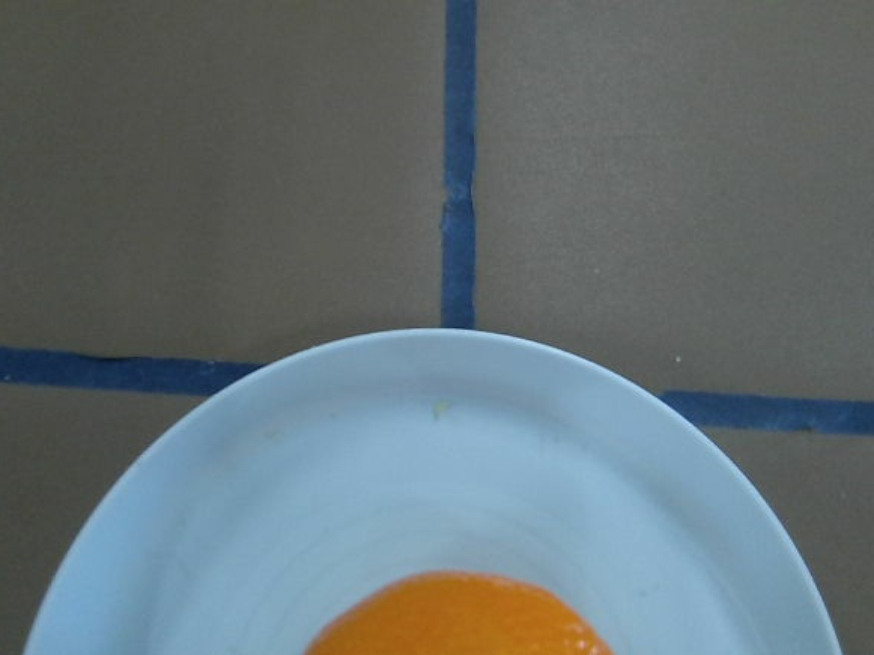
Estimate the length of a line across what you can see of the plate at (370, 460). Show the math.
Real span ~ 16.3 cm
Edges: (84, 526), (781, 526)
Span in pixels = 781 - 84 = 697 px
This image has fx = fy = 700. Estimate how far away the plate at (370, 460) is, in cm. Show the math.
Depth = focal length * real span / span in pixels = 700 * 16.3 / 697 = 16.4 cm
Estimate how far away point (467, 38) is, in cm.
22.0
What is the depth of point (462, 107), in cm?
21.4
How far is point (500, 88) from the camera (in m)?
0.216
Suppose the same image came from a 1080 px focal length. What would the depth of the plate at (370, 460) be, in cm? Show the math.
Depth = focal length * real span / span in pixels = 1080 * 16.3 / 697 = 25.3 cm
